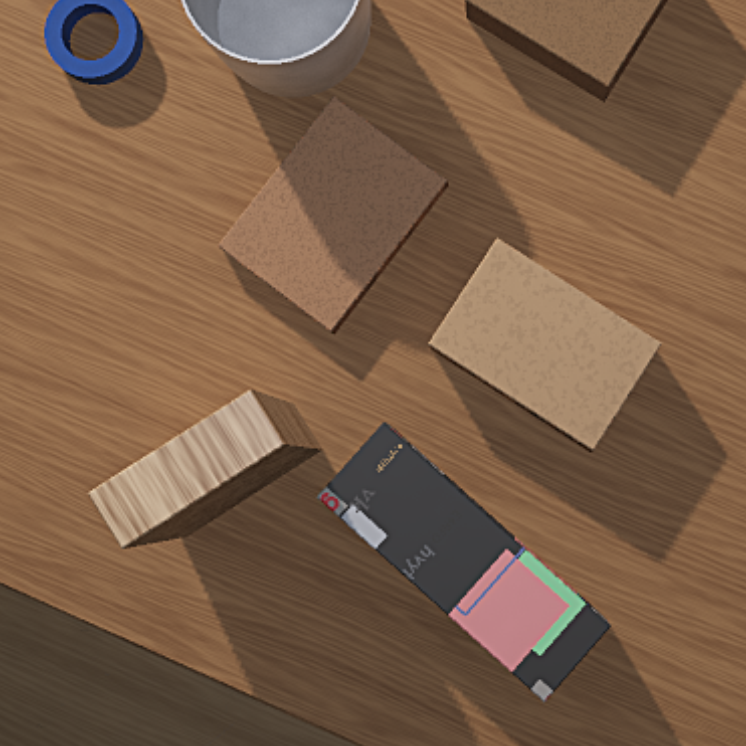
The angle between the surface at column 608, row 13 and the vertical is 90 degrees.
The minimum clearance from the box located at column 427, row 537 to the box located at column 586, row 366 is 4.7 cm.
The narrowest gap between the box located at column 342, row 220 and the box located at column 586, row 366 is 4.3 cm.
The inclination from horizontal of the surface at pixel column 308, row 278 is 0 degrees.
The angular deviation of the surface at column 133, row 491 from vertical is 90 degrees.
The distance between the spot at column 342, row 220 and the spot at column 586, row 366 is 15.7 cm.
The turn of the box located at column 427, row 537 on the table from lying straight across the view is 42 degrees.
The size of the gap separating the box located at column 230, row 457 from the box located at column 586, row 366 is 8.0 cm.
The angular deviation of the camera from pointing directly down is 5 degrees.
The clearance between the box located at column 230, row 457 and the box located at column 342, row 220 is 4.4 cm.
